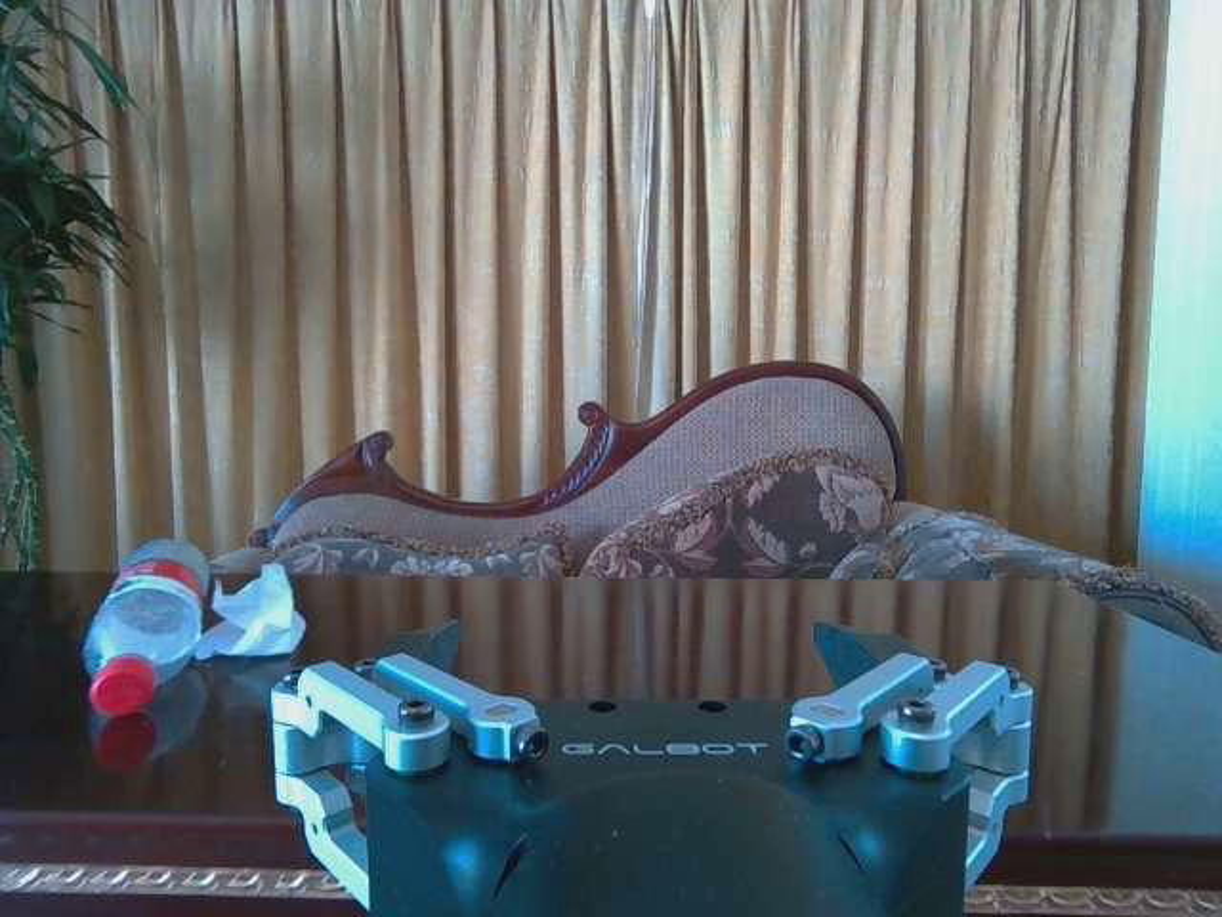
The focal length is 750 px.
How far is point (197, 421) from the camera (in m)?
2.482
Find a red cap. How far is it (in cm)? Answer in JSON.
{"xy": [125, 686], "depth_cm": 43.6}
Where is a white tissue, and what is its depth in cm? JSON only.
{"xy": [260, 625], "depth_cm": 53.8}
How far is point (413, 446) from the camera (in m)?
2.493
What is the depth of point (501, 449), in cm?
247.1
